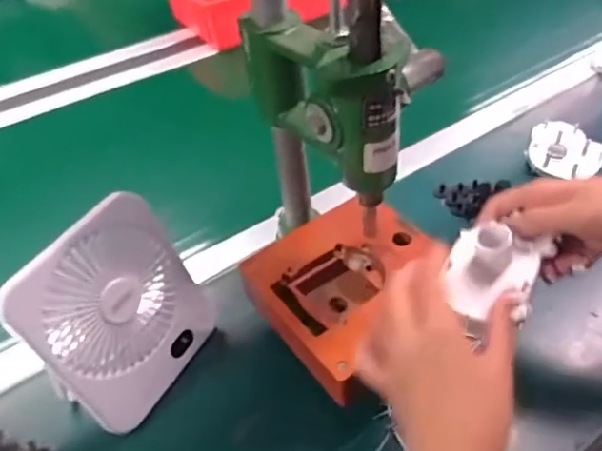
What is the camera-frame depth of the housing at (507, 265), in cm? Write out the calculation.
Opposite edges: (449, 253), (555, 253)
Actual size parallel to the image plane ≈ 7.7 cm
Size in the image = 555 - 449 = 106 px
Focal length ≈ 560 px
Distance from the camera = focal length * actual size / size in the image = 560 * 7.7 / 106 = 40.7 cm
